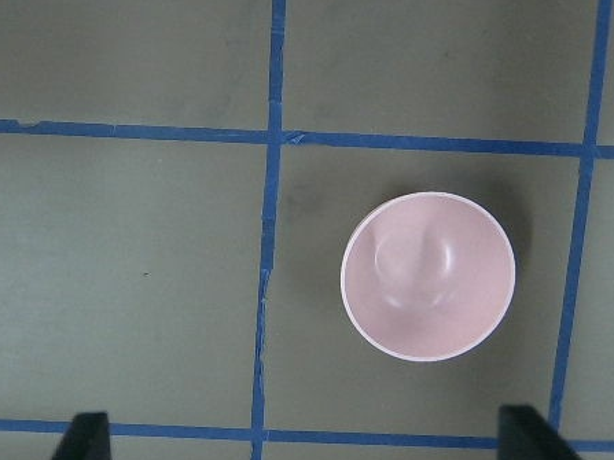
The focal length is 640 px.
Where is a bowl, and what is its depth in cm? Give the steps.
Position in the image: (429, 264)
Opposite edges: (341, 276), (514, 276)
Apparent size = 514 - 341 = 173 px
Actual size: about 12.1 cm
Depth = focal length * actual size / apparent size = 640 * 12.1 / 173 = 44.8 cm
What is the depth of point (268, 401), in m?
0.510
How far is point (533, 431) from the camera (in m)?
0.131
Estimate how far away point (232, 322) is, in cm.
49.9
